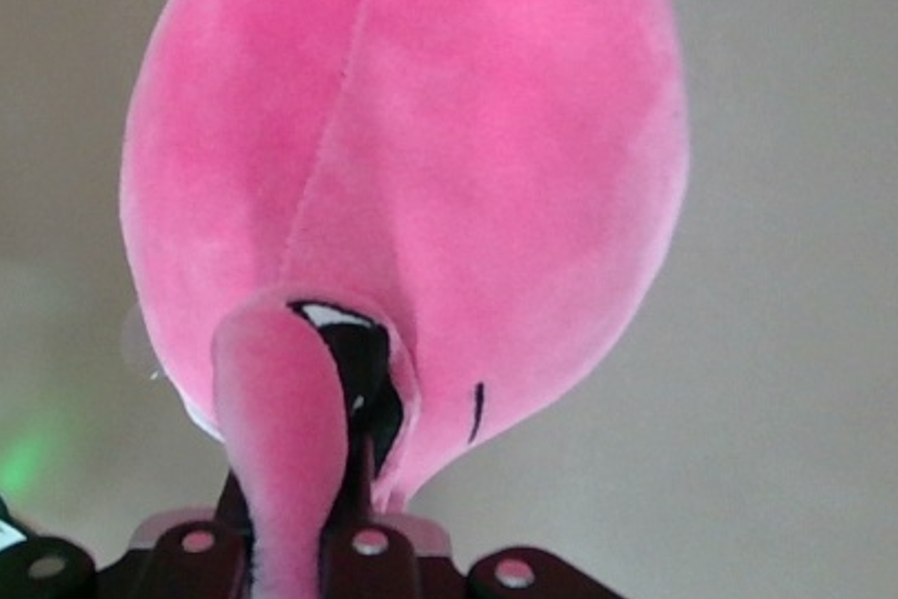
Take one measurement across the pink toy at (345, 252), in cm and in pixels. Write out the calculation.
Real size ≈ 13.2 cm
Endpoints: (142, 308), (686, 161)
Apparent size = sqrt((686 - 142)^2 + (308 - 161)^2) = 564 px
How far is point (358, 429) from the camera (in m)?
0.149
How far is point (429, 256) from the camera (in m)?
0.176
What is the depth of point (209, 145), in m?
0.181
